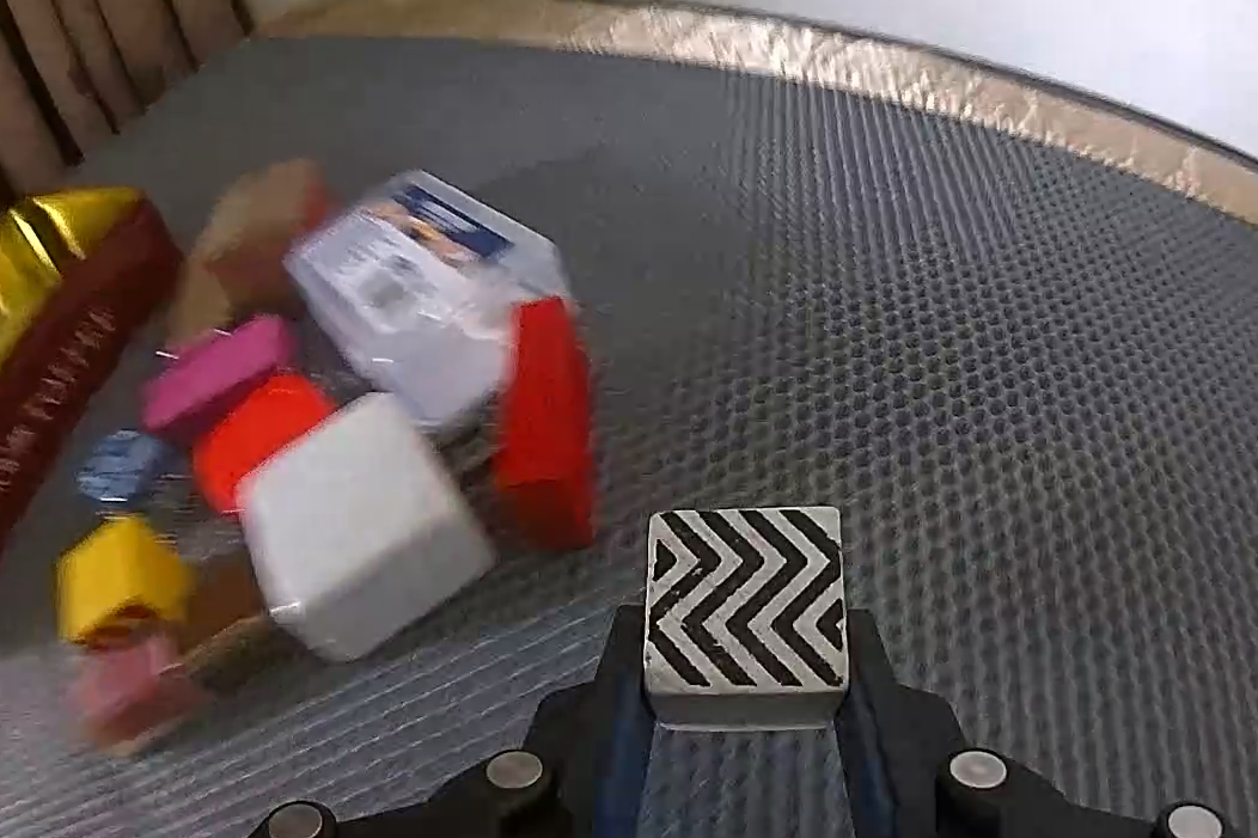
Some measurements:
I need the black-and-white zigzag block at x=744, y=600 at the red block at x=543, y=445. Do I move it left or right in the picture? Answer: left
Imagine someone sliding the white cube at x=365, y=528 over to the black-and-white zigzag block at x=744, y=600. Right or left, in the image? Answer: right
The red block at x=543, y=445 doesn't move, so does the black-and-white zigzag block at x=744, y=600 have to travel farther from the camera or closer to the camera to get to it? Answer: farther
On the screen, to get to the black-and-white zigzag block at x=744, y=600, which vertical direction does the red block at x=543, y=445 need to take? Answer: down
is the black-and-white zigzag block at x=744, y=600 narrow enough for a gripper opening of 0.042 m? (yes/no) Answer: yes
